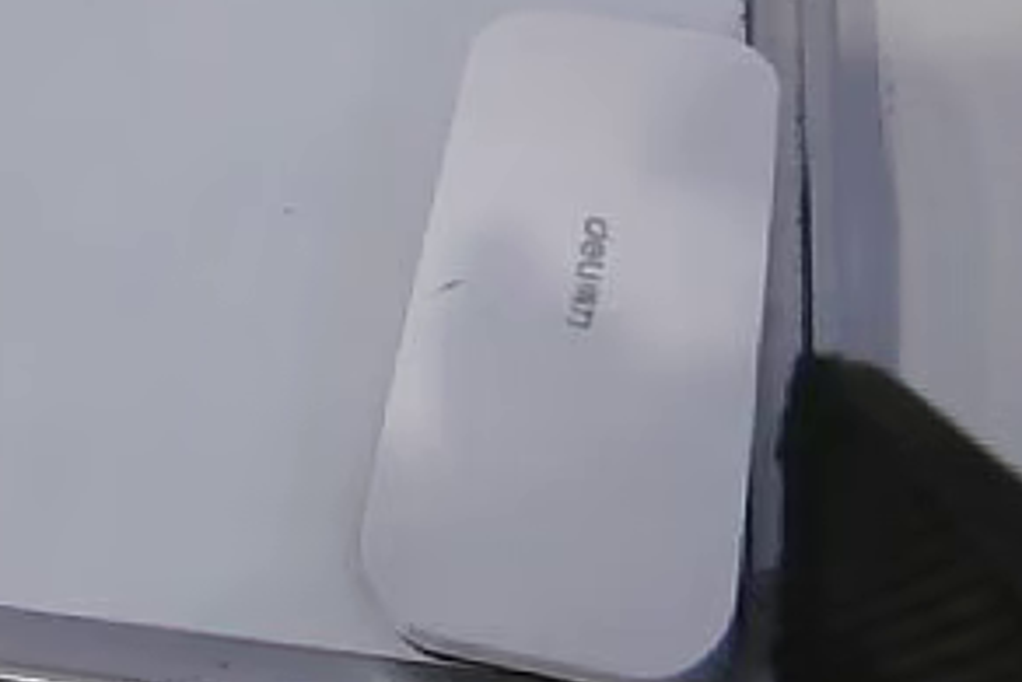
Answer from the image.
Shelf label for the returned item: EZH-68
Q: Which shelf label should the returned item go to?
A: EZH-68
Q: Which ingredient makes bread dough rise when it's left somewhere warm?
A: Yeast
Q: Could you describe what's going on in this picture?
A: A pale, rounded rectangular object with small grey lettering rests near the corner of a light, smooth board with a greyish frame. A dark, ridged shape, probably part of the gripper, reaches in from the lower right. The picture is a little blurry.
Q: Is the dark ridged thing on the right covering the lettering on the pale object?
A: No, the lettering is uncovered.
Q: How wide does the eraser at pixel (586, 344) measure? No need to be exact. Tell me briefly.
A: 6 centimeters, roughly.
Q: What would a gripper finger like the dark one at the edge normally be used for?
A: It is used to grasp and hold objects.
